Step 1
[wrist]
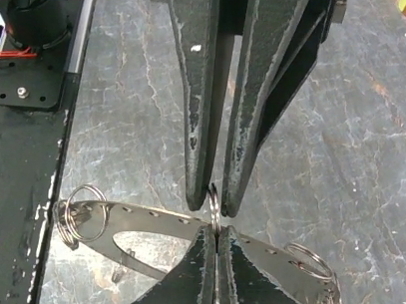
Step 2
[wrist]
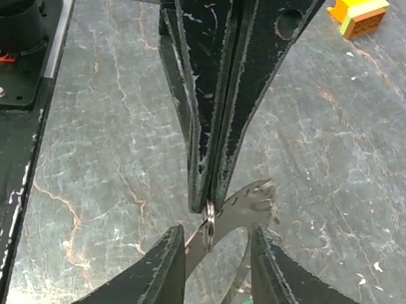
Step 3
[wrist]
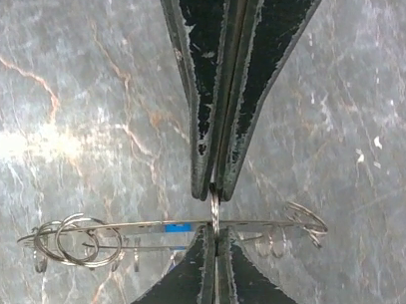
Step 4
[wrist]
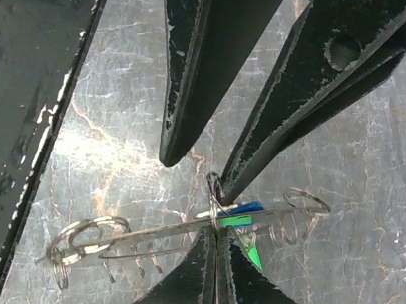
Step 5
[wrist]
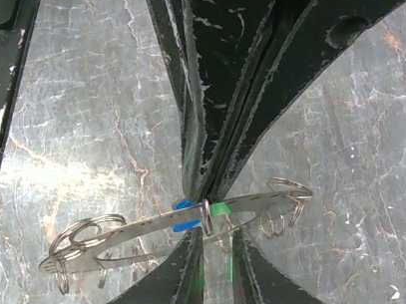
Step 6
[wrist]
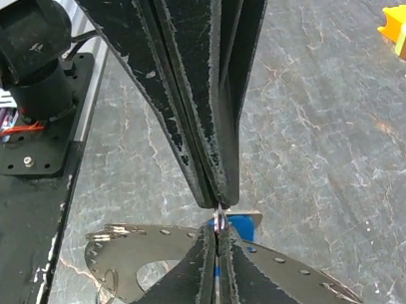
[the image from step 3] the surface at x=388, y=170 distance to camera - 16.2 inches.
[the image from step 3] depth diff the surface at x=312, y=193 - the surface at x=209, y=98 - 11.1 inches.
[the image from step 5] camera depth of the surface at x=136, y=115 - 14.6 inches.
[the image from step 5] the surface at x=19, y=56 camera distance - 14.8 inches.
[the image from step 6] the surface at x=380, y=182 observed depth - 16.7 inches.
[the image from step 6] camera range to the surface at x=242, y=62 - 6.1 inches.
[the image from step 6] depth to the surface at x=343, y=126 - 18.8 inches.
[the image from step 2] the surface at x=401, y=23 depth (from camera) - 26.1 inches.
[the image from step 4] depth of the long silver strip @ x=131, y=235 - 12.6 inches.
